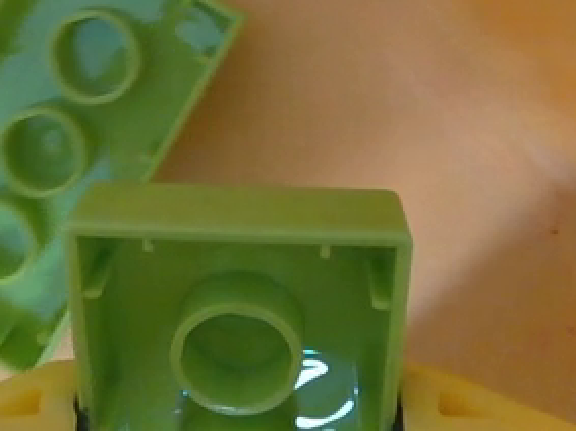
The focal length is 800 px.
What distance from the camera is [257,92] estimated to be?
0.394 ft

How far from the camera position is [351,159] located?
0.402 feet

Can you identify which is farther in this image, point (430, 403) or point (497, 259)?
point (497, 259)

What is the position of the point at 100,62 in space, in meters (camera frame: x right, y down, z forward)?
(-0.026, -0.022, 0.110)

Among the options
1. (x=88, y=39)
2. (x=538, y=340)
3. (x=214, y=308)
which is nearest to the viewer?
(x=214, y=308)

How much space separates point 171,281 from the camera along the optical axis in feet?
0.263

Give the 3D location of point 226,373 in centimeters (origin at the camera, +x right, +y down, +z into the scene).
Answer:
(-0.6, 1.6, 8.3)

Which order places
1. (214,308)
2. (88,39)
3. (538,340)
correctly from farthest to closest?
(538,340) > (88,39) > (214,308)

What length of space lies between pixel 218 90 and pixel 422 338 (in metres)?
0.051

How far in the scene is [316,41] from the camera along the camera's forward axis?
0.117 m

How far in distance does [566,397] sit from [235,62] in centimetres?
7.5

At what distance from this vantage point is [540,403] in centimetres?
13.3

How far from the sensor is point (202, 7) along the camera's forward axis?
0.355 ft

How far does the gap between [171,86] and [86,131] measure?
0.014 m

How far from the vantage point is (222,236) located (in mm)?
75

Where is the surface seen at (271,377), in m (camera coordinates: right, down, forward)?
(-0.002, 0.016, 0.082)

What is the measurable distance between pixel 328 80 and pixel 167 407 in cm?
5.5

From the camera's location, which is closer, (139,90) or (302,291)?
(302,291)

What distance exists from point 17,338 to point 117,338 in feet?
0.158

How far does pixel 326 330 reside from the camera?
0.083 metres

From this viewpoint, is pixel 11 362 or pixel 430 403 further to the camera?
pixel 11 362

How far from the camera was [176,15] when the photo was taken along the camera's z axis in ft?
0.356
